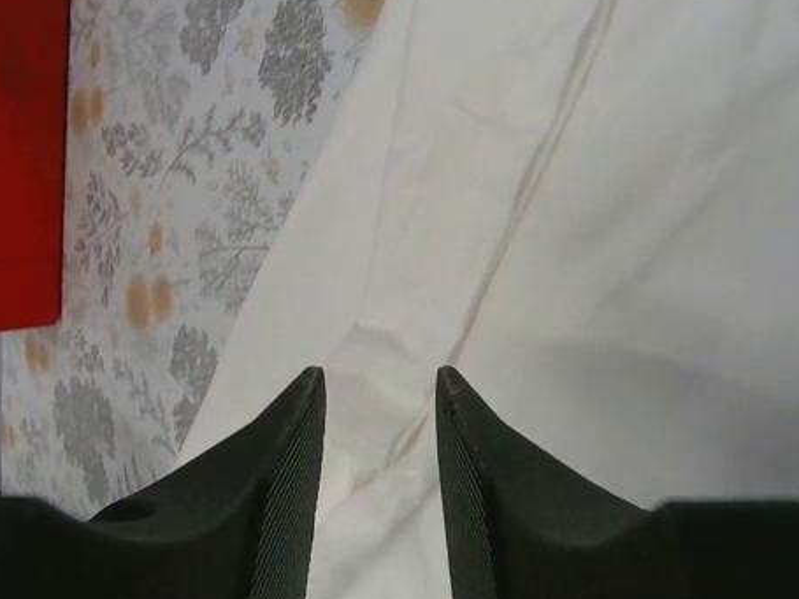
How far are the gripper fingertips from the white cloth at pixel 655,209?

9.8 cm.

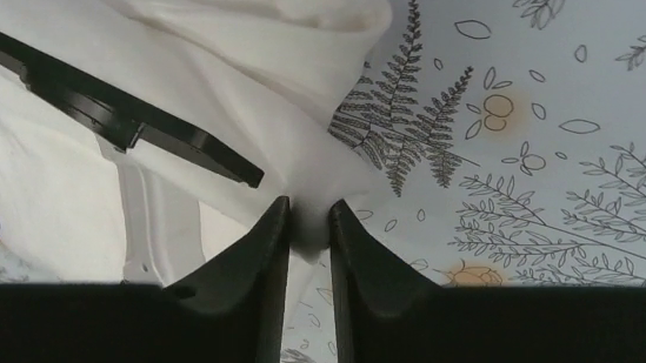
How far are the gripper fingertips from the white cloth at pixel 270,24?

6.0 cm.

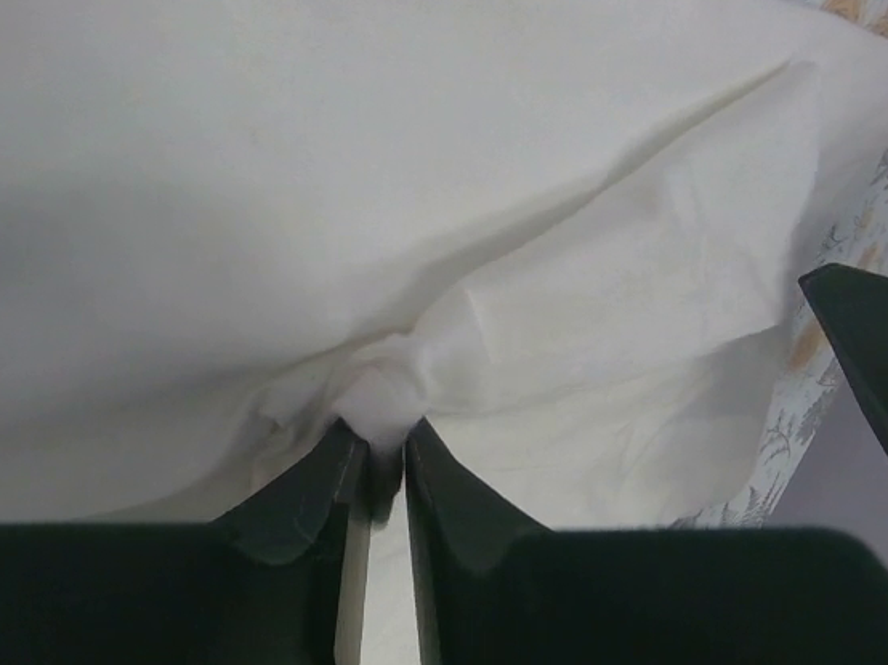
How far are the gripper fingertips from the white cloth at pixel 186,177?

7.2 cm.

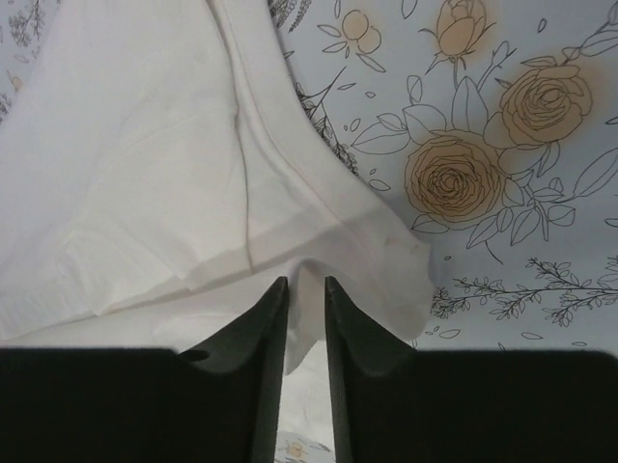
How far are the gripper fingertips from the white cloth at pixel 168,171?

12.6 cm.

